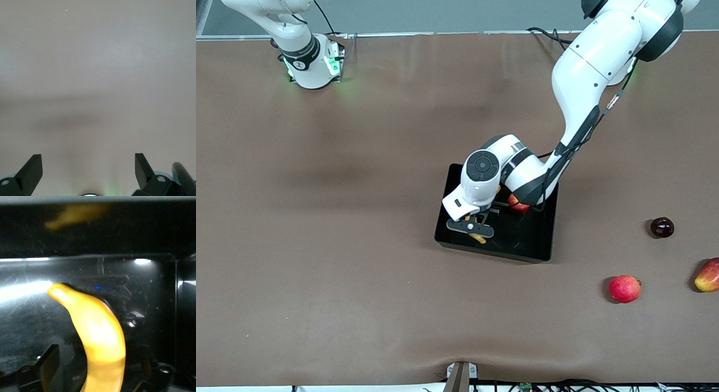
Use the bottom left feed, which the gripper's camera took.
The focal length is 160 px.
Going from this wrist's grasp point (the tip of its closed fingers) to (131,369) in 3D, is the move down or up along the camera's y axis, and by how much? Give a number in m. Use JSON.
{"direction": "down", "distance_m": 0.019}

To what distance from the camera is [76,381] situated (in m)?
0.18

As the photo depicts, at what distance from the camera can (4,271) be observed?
0.552 ft

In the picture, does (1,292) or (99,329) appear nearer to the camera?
(99,329)

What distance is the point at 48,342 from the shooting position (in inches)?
6.81

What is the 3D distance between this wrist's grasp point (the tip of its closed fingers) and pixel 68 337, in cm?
3.9

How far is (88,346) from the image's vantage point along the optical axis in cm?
13.7

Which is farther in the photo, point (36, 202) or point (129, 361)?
point (129, 361)

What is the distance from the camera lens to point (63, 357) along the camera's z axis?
0.17m

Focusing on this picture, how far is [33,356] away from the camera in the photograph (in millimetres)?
175

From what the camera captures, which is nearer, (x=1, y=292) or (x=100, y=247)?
(x=100, y=247)

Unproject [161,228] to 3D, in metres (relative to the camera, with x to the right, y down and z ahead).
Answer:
(0.039, -0.040, 0.094)

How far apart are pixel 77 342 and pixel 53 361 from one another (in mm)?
37

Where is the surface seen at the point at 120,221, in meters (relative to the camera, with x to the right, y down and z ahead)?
(0.012, -0.039, 0.085)

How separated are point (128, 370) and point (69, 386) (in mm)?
68

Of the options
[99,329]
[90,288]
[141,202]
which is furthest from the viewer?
[90,288]

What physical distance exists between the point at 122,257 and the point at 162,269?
1.74 inches

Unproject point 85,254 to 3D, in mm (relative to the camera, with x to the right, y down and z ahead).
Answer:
(-13, -40, 161)

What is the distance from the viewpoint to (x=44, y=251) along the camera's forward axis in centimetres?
14.7

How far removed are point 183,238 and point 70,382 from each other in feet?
0.59

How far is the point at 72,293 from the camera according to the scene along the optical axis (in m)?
0.15

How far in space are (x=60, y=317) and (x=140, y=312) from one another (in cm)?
8.6

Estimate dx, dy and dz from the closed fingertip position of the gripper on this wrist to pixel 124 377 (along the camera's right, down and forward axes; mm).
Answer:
(27, 30, 10)

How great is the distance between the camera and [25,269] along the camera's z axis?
167mm

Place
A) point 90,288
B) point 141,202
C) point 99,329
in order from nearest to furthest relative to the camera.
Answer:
point 141,202 < point 99,329 < point 90,288

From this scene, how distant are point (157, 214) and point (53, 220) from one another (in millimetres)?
52

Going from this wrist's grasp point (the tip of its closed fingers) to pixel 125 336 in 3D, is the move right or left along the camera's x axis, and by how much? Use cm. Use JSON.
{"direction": "right", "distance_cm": 2.8}
